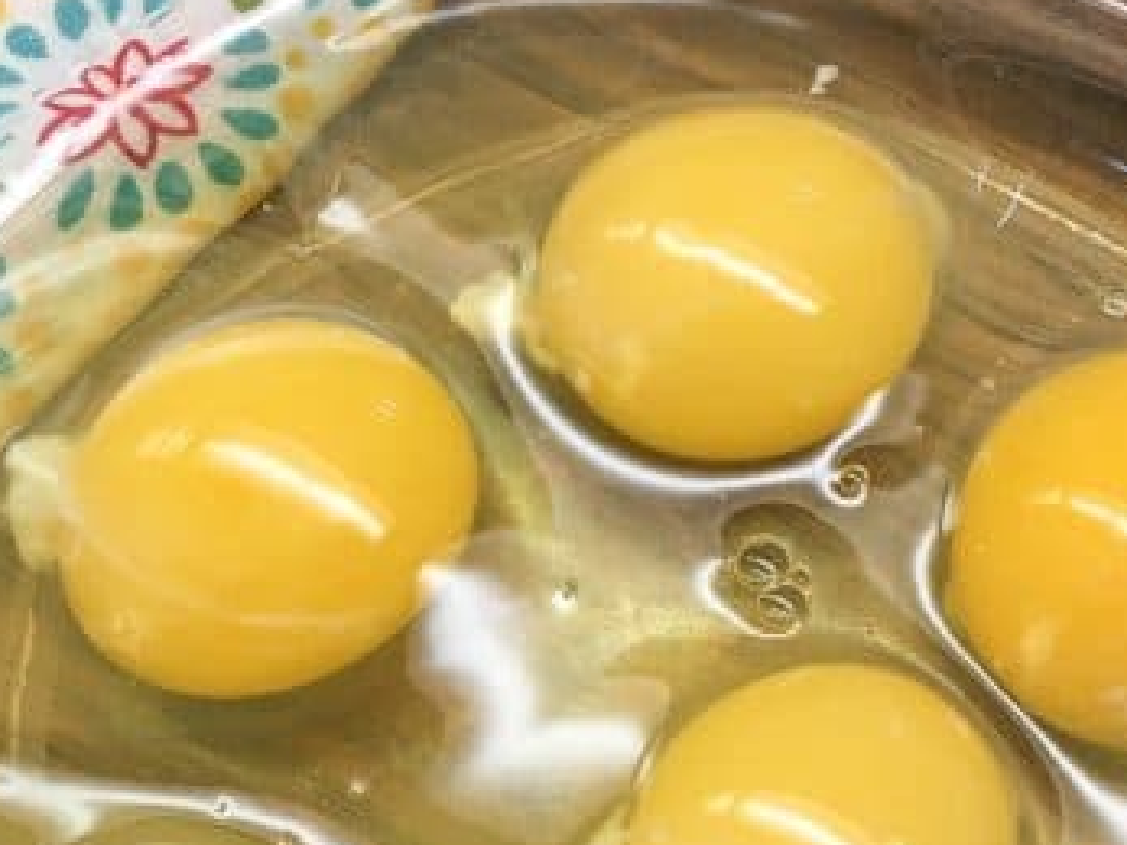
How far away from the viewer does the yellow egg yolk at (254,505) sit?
The yellow egg yolk at (254,505) appears at a camera distance of 35.7 centimetres.

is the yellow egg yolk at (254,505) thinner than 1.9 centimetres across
No

